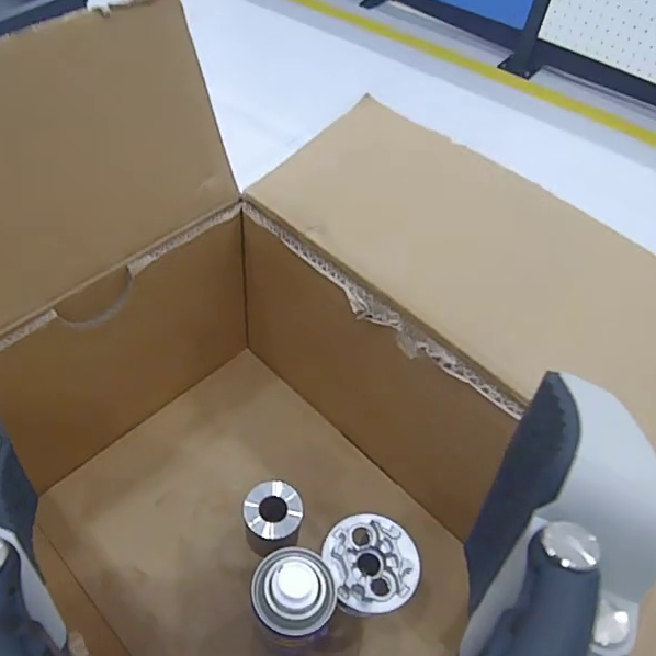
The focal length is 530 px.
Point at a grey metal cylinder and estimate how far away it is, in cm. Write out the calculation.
Pixel: (271, 508)
Endpoints: (243, 522), (303, 513)
Span in pixels = sqrt((303 - 243)^2 + (522 - 513)^2) = 61 px
Physical span ≈ 3.7 cm
Depth = focal length * physical span / span in pixels = 530 * 3.7 / 61 = 32.1 cm
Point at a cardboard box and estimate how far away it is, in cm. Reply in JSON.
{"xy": [26, 223], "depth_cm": 26.0}
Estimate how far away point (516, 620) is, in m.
0.069
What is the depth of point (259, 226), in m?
0.340
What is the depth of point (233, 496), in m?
0.388
